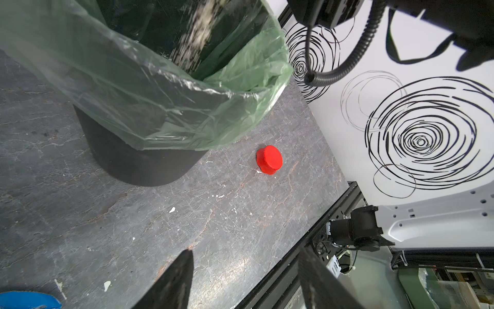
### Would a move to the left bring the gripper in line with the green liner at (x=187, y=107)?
Yes.

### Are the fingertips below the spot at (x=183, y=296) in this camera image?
No.

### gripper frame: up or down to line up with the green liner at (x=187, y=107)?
Up.

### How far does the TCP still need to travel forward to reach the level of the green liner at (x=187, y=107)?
5.0 cm.

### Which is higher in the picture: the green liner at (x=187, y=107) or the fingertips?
The green liner at (x=187, y=107).

